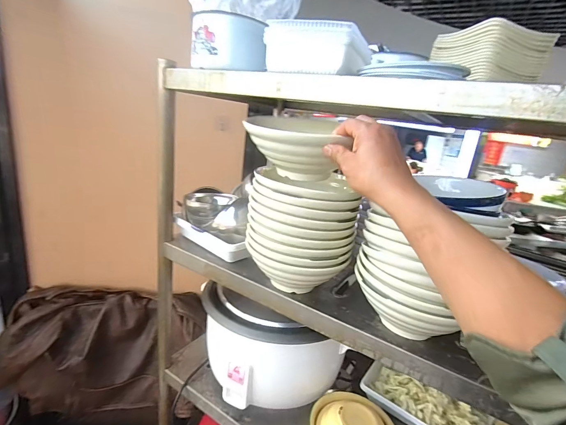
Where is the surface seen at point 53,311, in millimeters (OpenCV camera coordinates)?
(-846, 364, 1125)

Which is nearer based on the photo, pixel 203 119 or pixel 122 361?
pixel 203 119

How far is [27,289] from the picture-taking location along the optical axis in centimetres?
118.0

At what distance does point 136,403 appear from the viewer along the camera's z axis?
1.210 metres

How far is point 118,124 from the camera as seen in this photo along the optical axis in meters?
1.294

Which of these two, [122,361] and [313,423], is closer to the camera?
[313,423]

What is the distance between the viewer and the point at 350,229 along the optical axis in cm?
56.2

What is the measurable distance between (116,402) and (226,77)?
1315 mm

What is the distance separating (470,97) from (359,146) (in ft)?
0.493

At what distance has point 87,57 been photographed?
1105mm

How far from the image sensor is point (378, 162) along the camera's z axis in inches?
13.77

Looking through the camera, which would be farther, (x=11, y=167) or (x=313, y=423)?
(x=11, y=167)

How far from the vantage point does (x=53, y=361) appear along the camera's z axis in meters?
1.118

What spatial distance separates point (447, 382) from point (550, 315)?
0.274 m

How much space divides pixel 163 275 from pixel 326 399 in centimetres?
50.7

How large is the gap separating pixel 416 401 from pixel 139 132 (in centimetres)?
143.9

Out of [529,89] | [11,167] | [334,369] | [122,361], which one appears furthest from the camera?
[122,361]

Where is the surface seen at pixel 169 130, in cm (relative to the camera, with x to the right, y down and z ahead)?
(-25.3, -18.3, 67.9)

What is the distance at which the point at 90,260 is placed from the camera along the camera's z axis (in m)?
1.375

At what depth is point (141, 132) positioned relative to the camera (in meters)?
1.383

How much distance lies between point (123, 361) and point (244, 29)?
1.235 metres

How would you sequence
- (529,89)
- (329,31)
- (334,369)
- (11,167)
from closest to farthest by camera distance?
1. (529,89)
2. (329,31)
3. (334,369)
4. (11,167)

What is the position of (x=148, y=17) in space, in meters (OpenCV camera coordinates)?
(-0.510, -0.740, 1.156)
